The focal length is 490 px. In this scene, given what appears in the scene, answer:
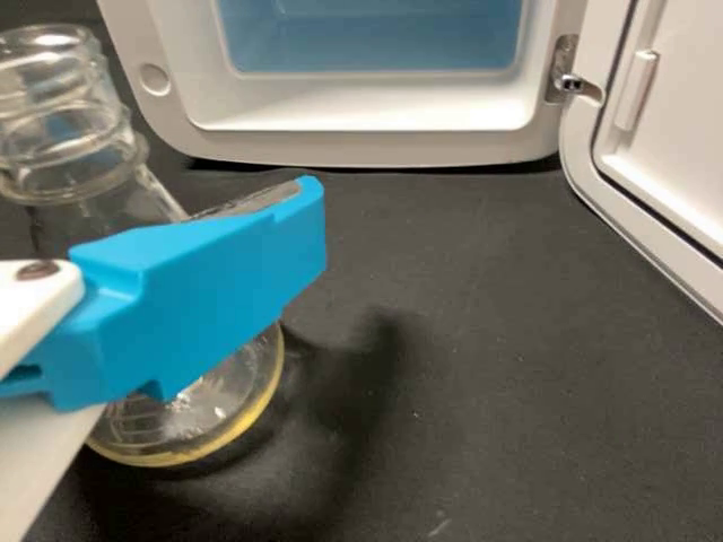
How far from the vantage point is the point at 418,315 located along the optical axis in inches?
8.93

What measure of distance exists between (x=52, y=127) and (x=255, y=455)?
127 mm

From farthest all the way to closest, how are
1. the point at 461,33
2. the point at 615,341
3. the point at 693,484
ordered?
the point at 461,33 → the point at 615,341 → the point at 693,484

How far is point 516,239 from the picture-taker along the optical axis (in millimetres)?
258

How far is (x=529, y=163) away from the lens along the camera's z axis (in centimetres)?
30.8

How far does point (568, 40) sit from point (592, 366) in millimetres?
165

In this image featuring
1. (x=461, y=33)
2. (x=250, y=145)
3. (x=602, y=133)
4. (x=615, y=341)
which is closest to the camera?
(x=615, y=341)

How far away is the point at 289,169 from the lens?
32.5 cm

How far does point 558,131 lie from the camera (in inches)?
11.25

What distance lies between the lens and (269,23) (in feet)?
1.37

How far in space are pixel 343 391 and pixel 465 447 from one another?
0.170ft

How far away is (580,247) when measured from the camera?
250mm

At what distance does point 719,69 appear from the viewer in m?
0.19

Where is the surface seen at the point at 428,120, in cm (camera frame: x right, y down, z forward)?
(4.4, -9.4, 30.4)

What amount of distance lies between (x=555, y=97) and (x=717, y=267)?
122 millimetres

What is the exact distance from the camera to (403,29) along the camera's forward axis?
408 millimetres

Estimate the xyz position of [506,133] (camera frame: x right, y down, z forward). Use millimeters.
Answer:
(88, -81, 291)

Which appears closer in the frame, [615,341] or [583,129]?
[615,341]

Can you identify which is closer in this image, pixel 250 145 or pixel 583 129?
pixel 583 129

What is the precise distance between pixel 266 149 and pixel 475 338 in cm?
18.6

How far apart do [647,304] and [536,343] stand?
0.06 m

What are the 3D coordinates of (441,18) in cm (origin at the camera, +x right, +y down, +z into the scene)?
(7.1, -21.4, 41.9)
